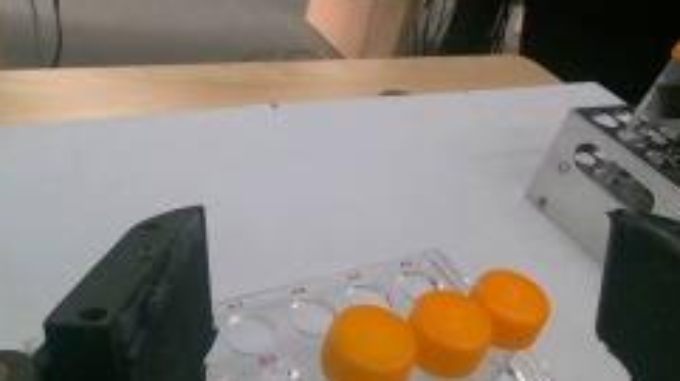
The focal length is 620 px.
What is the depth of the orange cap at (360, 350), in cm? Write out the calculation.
True span ≈ 2.0 cm
Edges: (325, 339), (410, 367)
Apparent span = √((410 − 325)² + (367 − 339)²) = 89 px
Depth = focal length × true span / apparent span = 620 × 2.0 / 89 = 13.9 cm
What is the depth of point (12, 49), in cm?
147.1
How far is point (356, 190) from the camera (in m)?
0.397
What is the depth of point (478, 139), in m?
0.492
